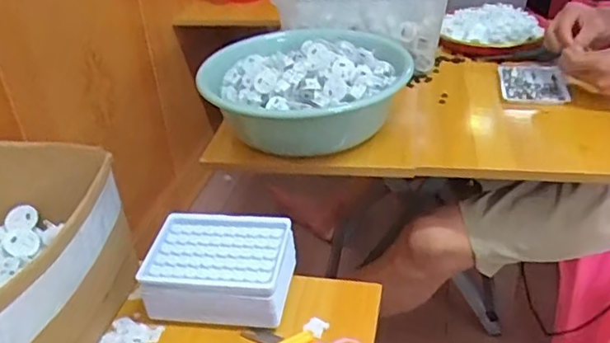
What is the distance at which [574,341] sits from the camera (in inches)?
39.00

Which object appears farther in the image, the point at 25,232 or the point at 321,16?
the point at 321,16

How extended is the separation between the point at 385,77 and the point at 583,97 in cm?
31.2

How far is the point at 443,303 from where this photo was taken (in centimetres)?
114.6

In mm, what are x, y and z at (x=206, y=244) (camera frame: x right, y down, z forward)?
(-97, 72, 570)

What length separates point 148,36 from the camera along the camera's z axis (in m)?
1.227

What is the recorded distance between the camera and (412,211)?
101.1 cm

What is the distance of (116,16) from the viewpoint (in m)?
1.192

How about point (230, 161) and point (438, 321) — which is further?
point (438, 321)

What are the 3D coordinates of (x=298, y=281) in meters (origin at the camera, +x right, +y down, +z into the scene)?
(-0.006, 0.114, 0.603)

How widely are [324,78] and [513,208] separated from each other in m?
0.336

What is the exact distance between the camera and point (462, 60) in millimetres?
1006

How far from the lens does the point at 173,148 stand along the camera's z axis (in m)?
1.410

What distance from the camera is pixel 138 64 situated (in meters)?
1.249

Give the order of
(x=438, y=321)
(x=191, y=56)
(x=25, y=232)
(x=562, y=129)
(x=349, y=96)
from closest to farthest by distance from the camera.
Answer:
1. (x=25, y=232)
2. (x=349, y=96)
3. (x=562, y=129)
4. (x=438, y=321)
5. (x=191, y=56)

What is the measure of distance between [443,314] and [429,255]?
35.4 centimetres

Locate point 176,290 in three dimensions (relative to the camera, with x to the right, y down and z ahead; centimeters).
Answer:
(-11.8, 11.0, 53.3)

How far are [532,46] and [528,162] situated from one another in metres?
0.215

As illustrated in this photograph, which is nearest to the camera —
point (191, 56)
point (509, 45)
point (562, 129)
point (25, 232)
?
point (25, 232)

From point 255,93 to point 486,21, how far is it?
487 millimetres

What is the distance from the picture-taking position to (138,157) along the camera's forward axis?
1.406m

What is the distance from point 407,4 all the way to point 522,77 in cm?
22.4

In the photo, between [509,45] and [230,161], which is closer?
[230,161]
